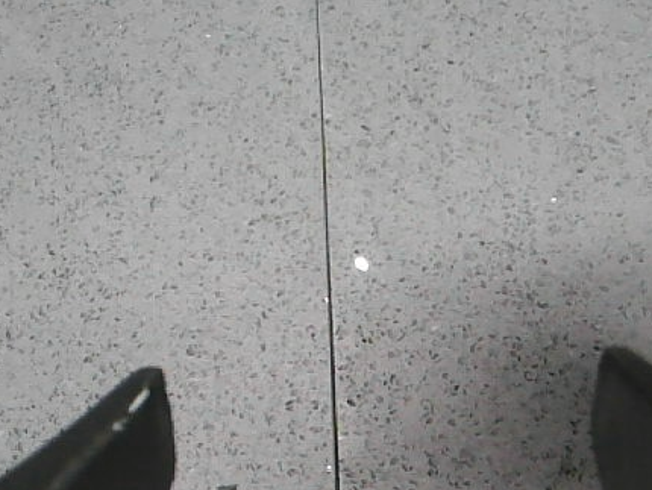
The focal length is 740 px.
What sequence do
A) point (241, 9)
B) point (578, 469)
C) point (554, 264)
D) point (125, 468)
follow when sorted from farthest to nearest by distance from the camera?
point (241, 9) > point (554, 264) > point (578, 469) > point (125, 468)

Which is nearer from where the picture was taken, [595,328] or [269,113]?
[595,328]

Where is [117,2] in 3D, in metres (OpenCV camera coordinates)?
(-0.102, -0.120, 0.372)

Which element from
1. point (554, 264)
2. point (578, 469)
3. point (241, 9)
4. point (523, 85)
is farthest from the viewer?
point (241, 9)

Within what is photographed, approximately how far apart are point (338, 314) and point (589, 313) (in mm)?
99

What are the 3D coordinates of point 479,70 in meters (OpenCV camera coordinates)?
(0.069, -0.078, 0.329)

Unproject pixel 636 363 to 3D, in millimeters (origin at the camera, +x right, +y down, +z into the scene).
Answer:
(44, 17, 105)

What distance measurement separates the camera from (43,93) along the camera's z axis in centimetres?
36.1

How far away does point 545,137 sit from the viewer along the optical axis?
31.4cm

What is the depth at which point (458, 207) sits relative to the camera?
31.0 cm

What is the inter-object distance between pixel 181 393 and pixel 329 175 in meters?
0.108

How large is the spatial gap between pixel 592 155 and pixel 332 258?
0.118 m

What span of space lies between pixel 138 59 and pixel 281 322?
5.84 inches

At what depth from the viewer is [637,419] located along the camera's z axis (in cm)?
9.6

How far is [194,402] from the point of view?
0.989 feet

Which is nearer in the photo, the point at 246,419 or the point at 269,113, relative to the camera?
the point at 246,419

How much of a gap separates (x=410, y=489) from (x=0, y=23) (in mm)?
293

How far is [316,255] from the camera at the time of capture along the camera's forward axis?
31.3 centimetres

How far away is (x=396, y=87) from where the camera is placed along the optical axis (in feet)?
1.092

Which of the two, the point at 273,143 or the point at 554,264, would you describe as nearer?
the point at 554,264

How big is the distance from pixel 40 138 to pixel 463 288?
205mm

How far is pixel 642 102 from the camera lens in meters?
0.312

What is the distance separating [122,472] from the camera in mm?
96
